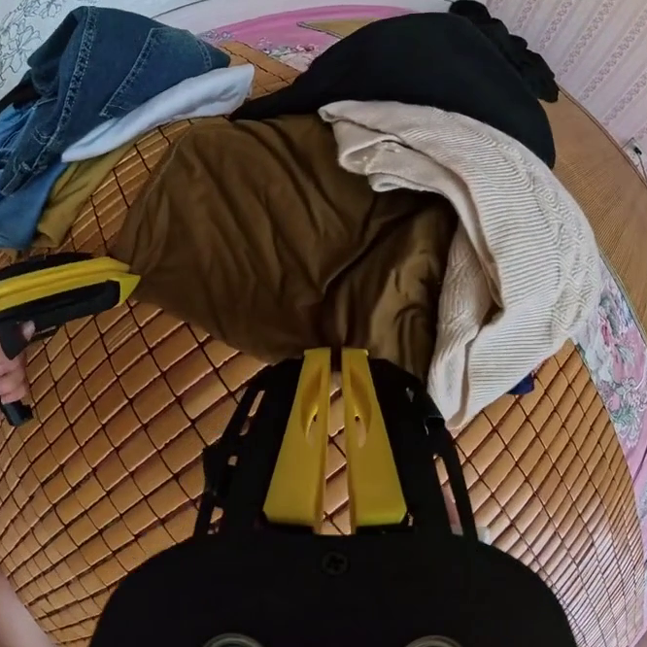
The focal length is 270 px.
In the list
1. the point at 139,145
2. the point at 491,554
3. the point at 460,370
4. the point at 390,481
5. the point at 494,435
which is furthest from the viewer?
the point at 139,145

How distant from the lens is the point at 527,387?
0.574ft

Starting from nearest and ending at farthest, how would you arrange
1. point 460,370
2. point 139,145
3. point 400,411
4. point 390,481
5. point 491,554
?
point 491,554 < point 390,481 < point 400,411 < point 460,370 < point 139,145

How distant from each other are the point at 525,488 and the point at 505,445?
0.167 ft

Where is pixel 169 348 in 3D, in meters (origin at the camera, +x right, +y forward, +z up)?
(-0.117, 0.188, -0.017)

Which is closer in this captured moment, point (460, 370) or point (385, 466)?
point (385, 466)

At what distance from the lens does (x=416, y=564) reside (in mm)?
38

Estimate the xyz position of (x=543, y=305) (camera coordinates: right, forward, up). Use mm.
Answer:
(125, 125, 13)

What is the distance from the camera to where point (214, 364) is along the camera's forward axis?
7.38 inches

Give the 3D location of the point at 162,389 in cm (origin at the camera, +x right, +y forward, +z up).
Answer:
(-12.1, 18.0, -4.6)

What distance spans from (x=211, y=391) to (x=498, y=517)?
0.854 feet

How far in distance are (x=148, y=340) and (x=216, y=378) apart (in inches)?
2.63

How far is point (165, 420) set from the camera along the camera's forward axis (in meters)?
0.173

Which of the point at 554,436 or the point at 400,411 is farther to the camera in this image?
the point at 554,436

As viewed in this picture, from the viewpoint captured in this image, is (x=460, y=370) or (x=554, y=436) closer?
(x=460, y=370)

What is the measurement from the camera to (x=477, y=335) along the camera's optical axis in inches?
4.94

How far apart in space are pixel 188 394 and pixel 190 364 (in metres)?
0.022

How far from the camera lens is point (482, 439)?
0.184 m

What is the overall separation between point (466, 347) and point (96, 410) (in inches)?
10.67

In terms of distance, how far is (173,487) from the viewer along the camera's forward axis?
6.26 inches

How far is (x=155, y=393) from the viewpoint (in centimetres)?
17.8

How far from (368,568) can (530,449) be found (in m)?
0.240

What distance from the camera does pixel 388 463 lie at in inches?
2.55
